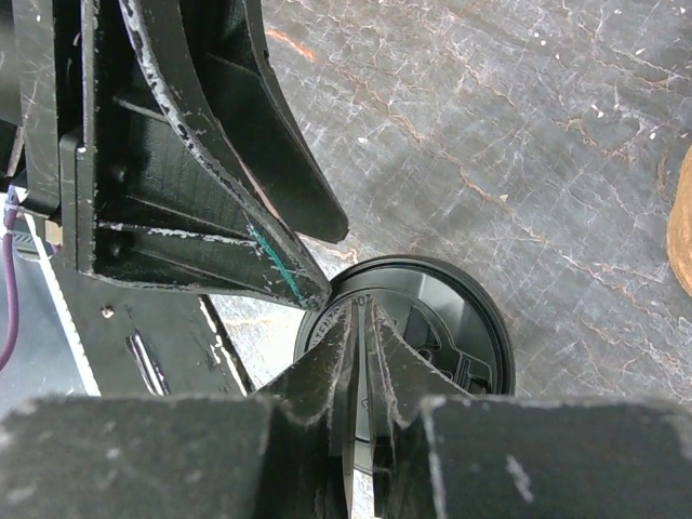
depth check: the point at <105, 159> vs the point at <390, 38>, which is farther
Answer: The point at <390, 38>
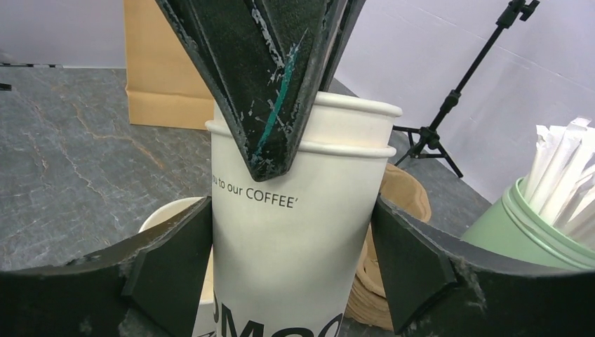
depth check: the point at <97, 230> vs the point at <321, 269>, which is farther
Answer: The point at <97, 230>
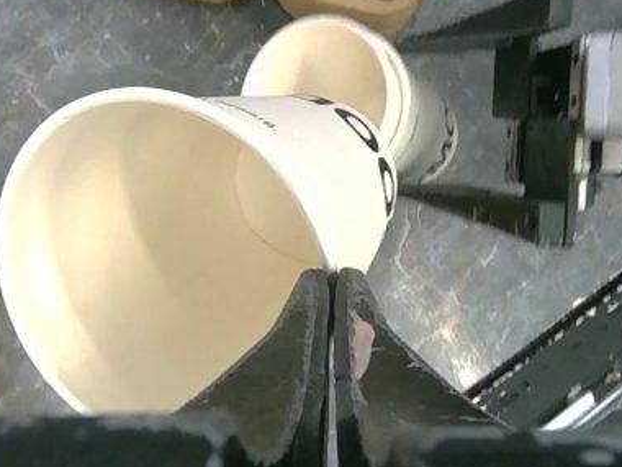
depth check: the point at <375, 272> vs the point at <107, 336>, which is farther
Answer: The point at <375, 272>
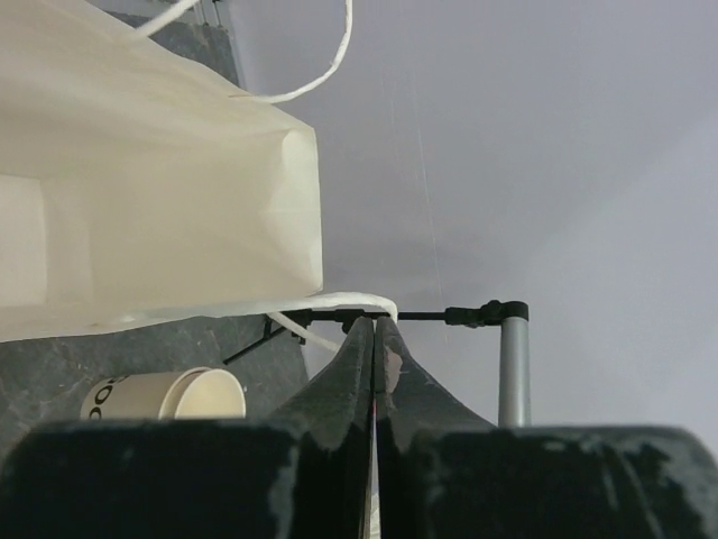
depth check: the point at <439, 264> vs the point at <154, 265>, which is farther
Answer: The point at <439, 264>
